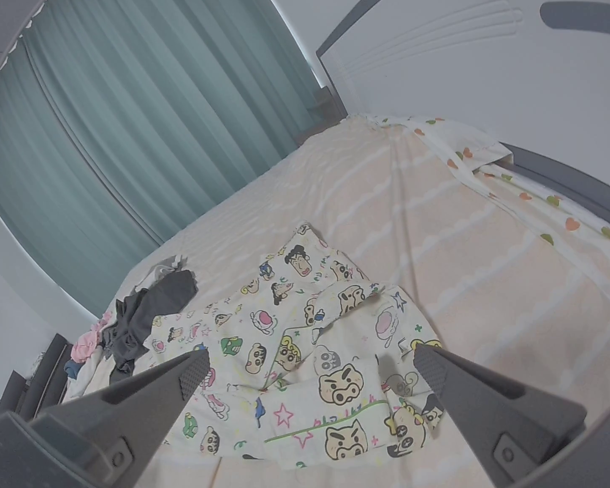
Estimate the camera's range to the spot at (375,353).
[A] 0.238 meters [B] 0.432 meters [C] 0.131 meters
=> A
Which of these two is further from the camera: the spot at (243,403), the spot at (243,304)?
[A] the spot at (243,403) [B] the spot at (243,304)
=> B
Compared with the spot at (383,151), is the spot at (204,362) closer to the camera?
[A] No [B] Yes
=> B
